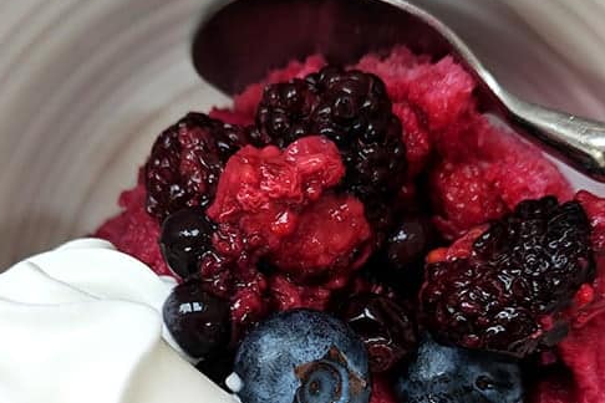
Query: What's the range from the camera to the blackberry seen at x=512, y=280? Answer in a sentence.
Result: Measured from the camera, the blackberry seen at x=512, y=280 is 17.7 cm away.
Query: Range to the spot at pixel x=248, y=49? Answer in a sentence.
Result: As far as I can tell, the spot at pixel x=248, y=49 is 20.2 cm from the camera.
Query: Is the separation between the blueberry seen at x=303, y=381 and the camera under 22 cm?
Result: Yes.
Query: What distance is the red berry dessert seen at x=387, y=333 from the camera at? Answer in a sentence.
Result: Seen from the camera, the red berry dessert seen at x=387, y=333 lies at a depth of 18.1 cm.
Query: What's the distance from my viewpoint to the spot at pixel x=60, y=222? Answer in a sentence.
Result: The distance between the lens and the spot at pixel x=60, y=222 is 21.1 cm.
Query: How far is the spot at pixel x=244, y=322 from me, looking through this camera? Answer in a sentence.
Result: From the viewpoint of this photo, the spot at pixel x=244, y=322 is 17.9 cm away.
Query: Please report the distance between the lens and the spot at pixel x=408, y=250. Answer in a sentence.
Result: The camera is separated from the spot at pixel x=408, y=250 by 18.8 cm.
